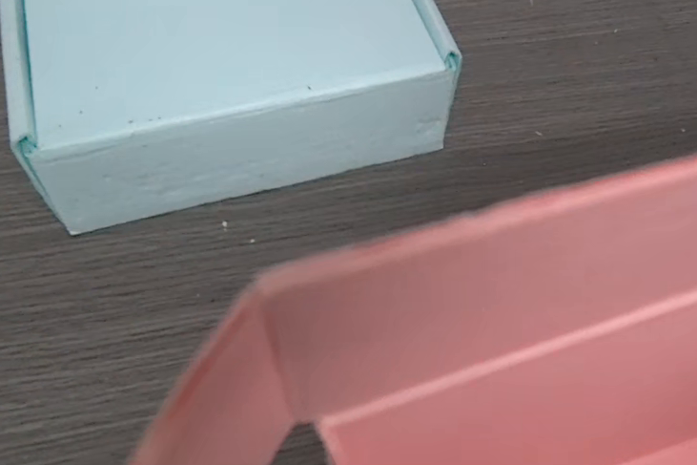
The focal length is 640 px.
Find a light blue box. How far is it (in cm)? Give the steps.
Location: (233, 54)
Edge pixels: (7, 90), (449, 34)
Span in the image = sqrt((449 - 7)**2 + (90 - 34)**2) = 446 px
Physical span ~ 15.3 cm
Depth = focal length * physical span / span in the image = 640 * 15.3 / 446 = 22.0 cm
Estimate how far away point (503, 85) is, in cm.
28.8
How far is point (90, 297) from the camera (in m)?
0.22
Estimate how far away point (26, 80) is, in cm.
21.3
